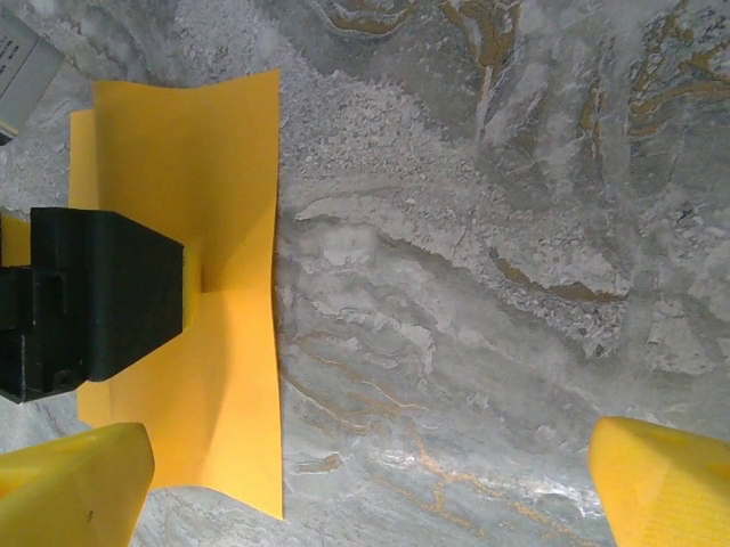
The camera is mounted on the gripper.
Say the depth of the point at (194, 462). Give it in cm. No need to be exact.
Approx. 23 cm
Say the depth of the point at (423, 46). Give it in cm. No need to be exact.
Approx. 15 cm
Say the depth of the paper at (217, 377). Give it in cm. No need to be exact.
Approx. 22 cm
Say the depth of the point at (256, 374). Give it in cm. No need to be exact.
Approx. 20 cm
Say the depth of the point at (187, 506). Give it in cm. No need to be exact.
Approx. 24 cm
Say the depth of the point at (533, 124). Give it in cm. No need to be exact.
Approx. 13 cm
